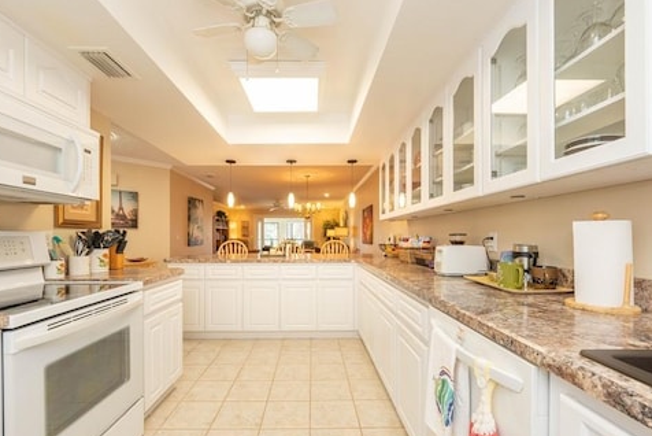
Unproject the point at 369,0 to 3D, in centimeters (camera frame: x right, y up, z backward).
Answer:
(23, 115, -191)

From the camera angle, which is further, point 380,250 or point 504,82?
point 380,250

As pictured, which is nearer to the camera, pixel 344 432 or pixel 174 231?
pixel 344 432

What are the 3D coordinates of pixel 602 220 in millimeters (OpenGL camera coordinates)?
(981, -14, -1230)

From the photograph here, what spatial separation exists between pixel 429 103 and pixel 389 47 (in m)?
0.77

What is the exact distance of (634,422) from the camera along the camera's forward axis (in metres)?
0.58

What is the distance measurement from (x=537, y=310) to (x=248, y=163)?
13.0ft

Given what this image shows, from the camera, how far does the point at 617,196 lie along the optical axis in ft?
4.42

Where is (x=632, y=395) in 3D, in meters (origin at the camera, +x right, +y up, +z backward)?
(0.51, -0.30, -0.55)

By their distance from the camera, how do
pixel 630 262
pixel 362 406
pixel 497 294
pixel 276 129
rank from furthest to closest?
pixel 276 129 > pixel 362 406 > pixel 497 294 > pixel 630 262

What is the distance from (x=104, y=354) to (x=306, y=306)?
232 cm

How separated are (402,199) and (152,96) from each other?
2216 millimetres

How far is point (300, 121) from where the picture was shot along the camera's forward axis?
3.64 meters

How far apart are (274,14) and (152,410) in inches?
96.4

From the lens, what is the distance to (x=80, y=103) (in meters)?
2.03

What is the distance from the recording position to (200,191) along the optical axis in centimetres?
715

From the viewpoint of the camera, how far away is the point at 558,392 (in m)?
0.75

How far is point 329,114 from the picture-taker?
11.8 ft

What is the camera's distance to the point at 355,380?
2572 mm

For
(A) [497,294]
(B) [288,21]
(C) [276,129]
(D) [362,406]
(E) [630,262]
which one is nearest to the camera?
(E) [630,262]

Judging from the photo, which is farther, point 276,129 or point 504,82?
point 276,129

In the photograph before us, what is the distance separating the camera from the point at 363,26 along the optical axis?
84.4 inches

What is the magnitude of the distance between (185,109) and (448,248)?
2210 mm
